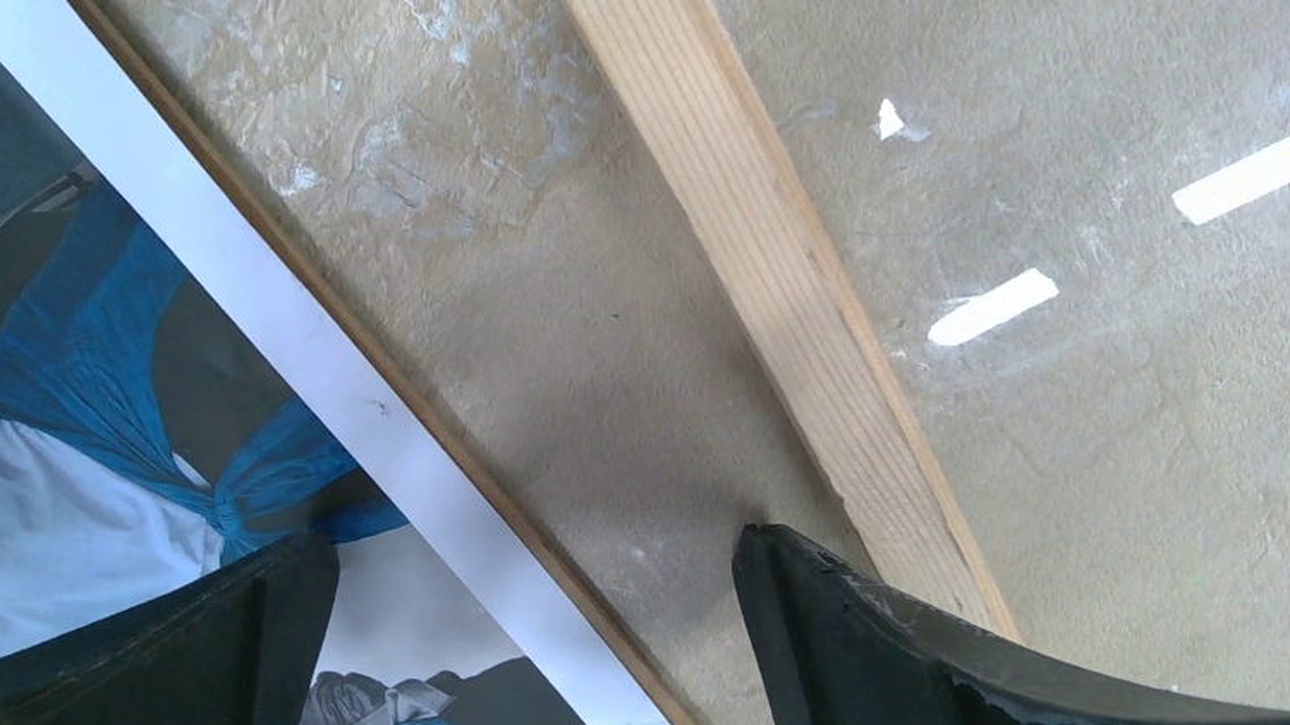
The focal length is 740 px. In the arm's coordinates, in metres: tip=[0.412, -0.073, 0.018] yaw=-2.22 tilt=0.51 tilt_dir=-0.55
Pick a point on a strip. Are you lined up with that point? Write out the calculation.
Strip: at (660, 43)
Going straight down, the gripper lands at: (540, 540)
Error right in the image ≈ 0.021 m
Error up in the image ≈ 0.090 m
Image right, in the arm's axes = (cos(yaw), sin(yaw)) = (cos(-2.22), sin(-2.22)) = (-0.605, -0.797)
Image up, in the arm's axes = (-sin(yaw), cos(yaw)) = (0.797, -0.605)
Move = error right * image right + error up * image up = 0.021 * (-0.605, -0.797) + 0.090 * (0.797, -0.605) = (0.059, -0.071) m
Goal = tip + move = (0.412, -0.073) + (0.059, -0.071) = (0.471, -0.144) m
Distance to move = sqrt(0.059^2 + (-0.071)^2) = 0.092 m
Lined up (within 0.02 m)? 0.092 >= 0.02, so no
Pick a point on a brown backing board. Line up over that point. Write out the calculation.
Brown backing board: at (129, 59)
Going straight down, the gripper lands at: (540, 540)
Error right in the image ≈ -0.067 m
Error up in the image ≈ 0.088 m
Image right, in the arm's axes = (cos(yaw), sin(yaw)) = (cos(-2.22), sin(-2.22)) = (-0.605, -0.797)
Image up, in the arm's axes = (-sin(yaw), cos(yaw)) = (0.797, -0.605)
Move = error right * image right + error up * image up = -0.067 * (-0.605, -0.797) + 0.088 * (0.797, -0.605) = (0.111, 0.000) m
Goal = tip + move = (0.412, -0.073) + (0.111, 0.000) = (0.523, -0.073) m
Distance to move = sqrt(0.111^2 + 0.000^2) = 0.111 m
Lined up before the move (within 0.02 m)? 0.111 >= 0.02, so no
